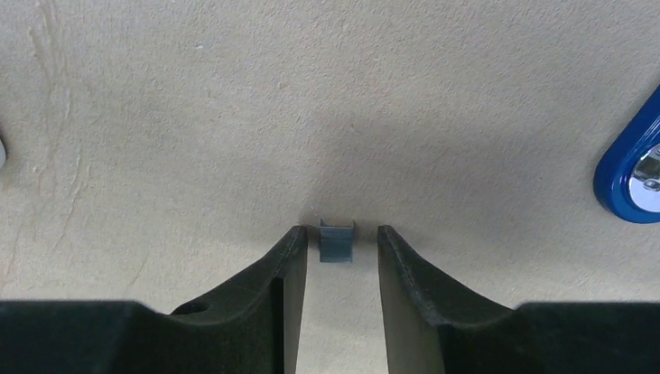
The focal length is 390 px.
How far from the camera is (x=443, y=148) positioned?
0.134 m

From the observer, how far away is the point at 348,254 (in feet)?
0.496

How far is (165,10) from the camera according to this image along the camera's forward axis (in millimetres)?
119

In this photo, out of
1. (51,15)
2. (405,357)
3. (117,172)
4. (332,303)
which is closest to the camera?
(405,357)

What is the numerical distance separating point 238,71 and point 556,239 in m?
0.132

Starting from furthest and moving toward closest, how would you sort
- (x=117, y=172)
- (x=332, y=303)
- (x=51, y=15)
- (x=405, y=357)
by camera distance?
(x=332, y=303), (x=117, y=172), (x=51, y=15), (x=405, y=357)

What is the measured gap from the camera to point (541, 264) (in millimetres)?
154

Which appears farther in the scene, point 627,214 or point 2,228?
point 2,228

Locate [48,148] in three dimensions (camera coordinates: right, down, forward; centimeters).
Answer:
(-10.0, -1.4, 14.2)

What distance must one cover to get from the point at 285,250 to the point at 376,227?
1.86 inches

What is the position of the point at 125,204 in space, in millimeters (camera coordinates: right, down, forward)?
(-77, 7, 151)

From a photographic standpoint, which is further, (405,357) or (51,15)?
(51,15)

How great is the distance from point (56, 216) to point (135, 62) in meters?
0.074

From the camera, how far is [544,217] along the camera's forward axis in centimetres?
14.4

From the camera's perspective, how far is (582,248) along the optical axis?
14.9cm

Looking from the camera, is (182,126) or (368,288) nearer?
(182,126)

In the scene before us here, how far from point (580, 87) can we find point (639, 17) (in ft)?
0.077

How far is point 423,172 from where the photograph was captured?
0.138 metres

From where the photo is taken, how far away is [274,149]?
0.451 feet

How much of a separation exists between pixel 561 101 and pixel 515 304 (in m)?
0.088

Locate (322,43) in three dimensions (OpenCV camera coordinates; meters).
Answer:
(-0.002, -0.044, 0.121)

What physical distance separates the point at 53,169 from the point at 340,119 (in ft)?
0.350

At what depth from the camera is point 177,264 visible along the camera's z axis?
0.164 meters
